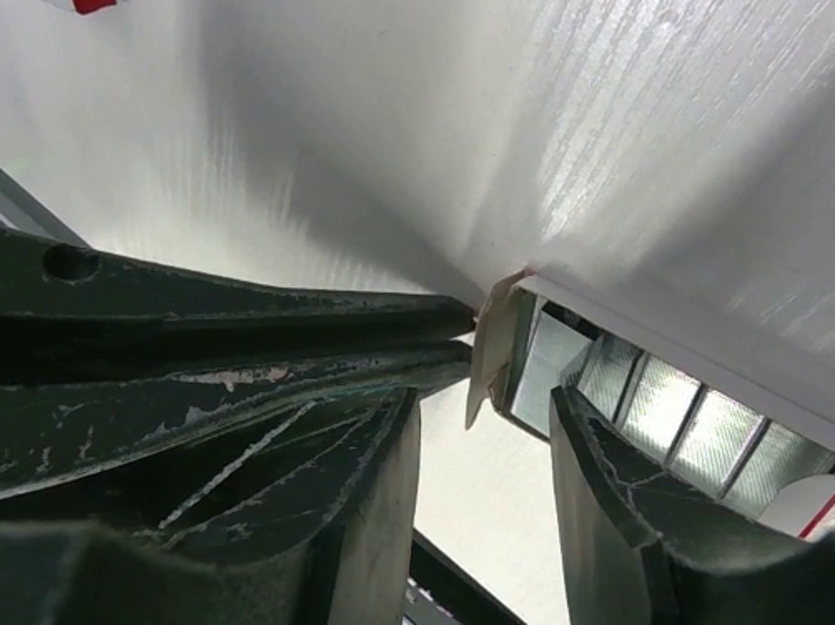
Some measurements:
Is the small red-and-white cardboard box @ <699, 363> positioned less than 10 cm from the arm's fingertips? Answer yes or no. Yes
